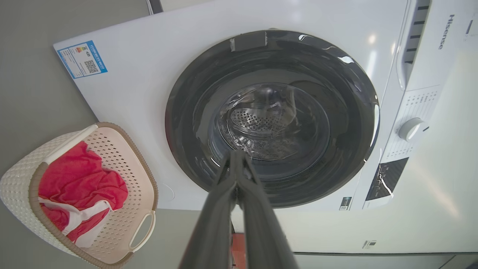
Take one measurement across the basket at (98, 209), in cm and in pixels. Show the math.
True size ≈ 31.1 cm
Endpoints: (44, 143), (134, 252)
Size in the image = √((134 - 44)² + (252 - 143)²) = 141 px
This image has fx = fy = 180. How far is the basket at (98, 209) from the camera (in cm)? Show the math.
Distance = focal length · true size / size in the image = 180 · 31.1 / 141 = 39.7 cm
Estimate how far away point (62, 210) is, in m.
0.34
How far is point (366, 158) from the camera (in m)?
0.42
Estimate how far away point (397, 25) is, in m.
0.30
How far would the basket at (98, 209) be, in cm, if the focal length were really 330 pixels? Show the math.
Distance = focal length · true size / size in the image = 330 · 31.1 / 141 = 72.8 cm
